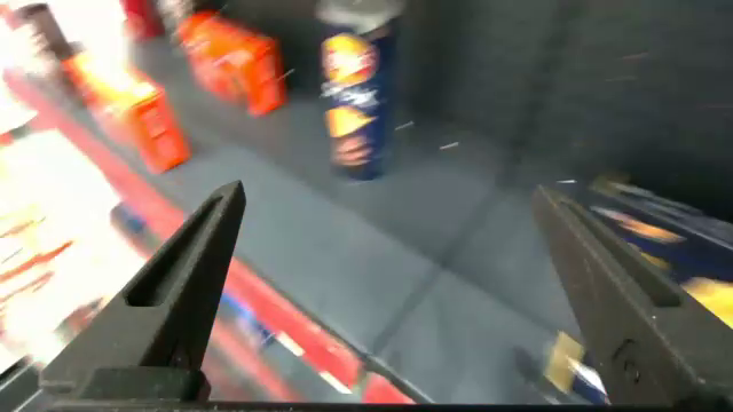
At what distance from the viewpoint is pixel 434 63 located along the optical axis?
1.552ft

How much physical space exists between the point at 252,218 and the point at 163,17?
0.536m

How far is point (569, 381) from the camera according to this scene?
0.318m

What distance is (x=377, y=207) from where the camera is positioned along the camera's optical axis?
44.0 cm

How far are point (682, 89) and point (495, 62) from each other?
0.180m

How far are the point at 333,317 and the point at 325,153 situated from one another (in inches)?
9.03

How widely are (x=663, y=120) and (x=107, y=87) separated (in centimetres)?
62.2

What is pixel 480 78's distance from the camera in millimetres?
453

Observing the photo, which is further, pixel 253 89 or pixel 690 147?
pixel 253 89

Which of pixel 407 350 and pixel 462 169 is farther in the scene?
pixel 462 169

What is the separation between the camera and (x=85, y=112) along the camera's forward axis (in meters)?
0.572

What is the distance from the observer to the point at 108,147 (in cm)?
51.8

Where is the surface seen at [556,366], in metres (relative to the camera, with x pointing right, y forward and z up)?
(0.169, 0.327, -0.142)

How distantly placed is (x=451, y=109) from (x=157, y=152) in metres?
0.388

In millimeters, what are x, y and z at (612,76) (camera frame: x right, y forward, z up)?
(254, 379, 133)

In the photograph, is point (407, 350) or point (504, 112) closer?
point (407, 350)

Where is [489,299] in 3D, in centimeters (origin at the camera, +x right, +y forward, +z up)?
(12.3, 36.5, -9.1)

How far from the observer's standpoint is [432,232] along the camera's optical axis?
0.412 metres

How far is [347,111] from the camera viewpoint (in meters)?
0.422

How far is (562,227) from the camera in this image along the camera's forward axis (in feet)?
0.338

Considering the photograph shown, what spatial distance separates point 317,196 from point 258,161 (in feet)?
0.340
